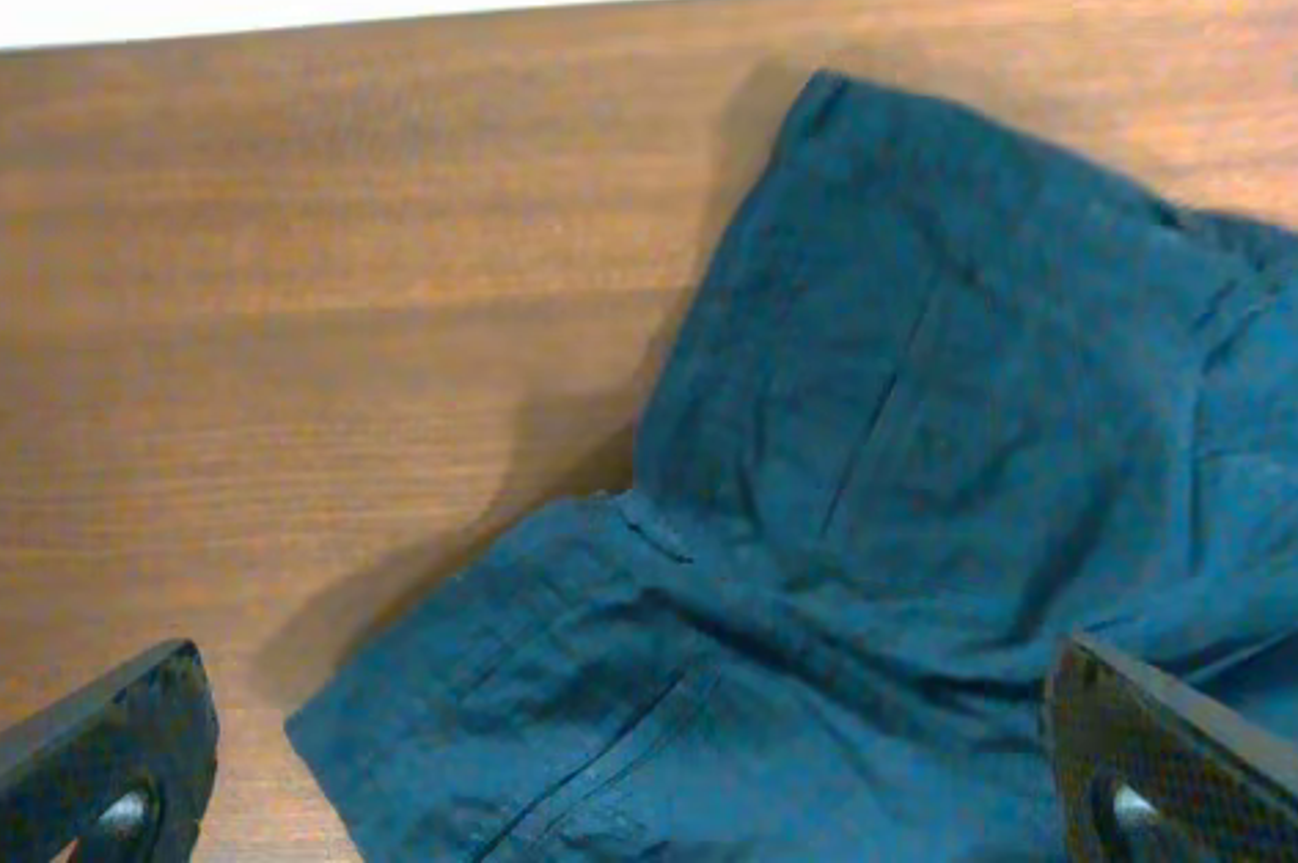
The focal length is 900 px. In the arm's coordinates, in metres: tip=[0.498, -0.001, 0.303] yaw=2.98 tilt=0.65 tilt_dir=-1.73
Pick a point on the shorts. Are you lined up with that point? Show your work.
Shorts: at (1051, 405)
Spot straight below the gripper: (634, 579)
Gap right in the image ≈ 0.187 m
Gap up in the image ≈ 0.077 m
Image right, in the arm's axes = (cos(yaw), sin(yaw)) = (cos(2.98), sin(2.98)) = (-0.987, 0.161)
Image up, in the arm's axes = (-sin(yaw), cos(yaw)) = (-0.161, -0.987)
Move = gap right × image right + gap up × image up = 0.187 × (-0.987, 0.161) + 0.077 × (-0.161, -0.987) = (-0.197, -0.046) m
New position = tip + move = (0.498, -0.001) + (-0.197, -0.046) = (0.301, -0.047) m
Distance to move = √((-0.197)² + (-0.046)²) = 0.202 m
Lined up (within 0.02 m)? 0.202 ≥ 0.02, so no
